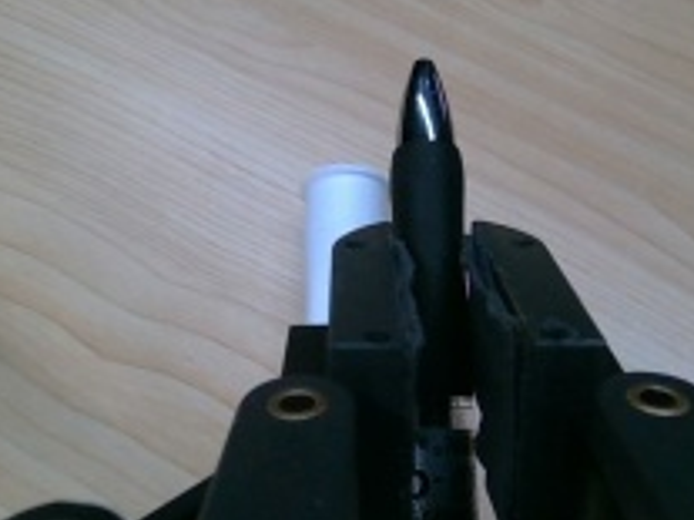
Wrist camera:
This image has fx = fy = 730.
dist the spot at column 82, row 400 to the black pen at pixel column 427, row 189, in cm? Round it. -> About 14 cm
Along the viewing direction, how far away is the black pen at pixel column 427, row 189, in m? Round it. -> About 0.10 m
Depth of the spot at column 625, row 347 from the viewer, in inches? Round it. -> About 8 in
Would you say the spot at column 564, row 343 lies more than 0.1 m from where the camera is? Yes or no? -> No
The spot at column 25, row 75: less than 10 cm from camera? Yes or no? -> No
